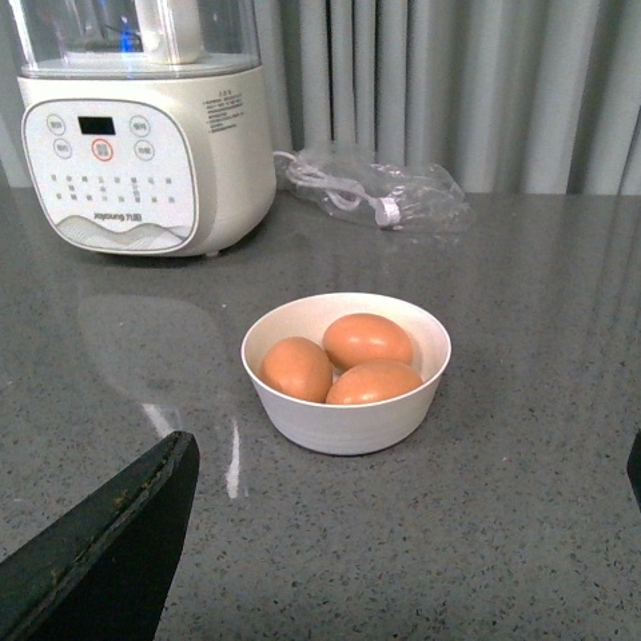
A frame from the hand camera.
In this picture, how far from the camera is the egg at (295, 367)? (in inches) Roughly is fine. Judging by eye, the egg at (295, 367) is 12 in from the camera.
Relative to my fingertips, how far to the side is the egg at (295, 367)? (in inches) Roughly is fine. Lining my fingers up with the egg at (295, 367) takes a sideways move of 2 in to the left.
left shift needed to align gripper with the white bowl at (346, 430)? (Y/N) Y
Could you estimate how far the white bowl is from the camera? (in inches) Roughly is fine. From the viewpoint of this photo, the white bowl is 11 in away.
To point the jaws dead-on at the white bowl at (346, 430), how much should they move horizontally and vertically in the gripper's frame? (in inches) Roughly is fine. The sideways and vertical offset from the gripper's axis to the white bowl at (346, 430) is 1 in to the left and 4 in down.
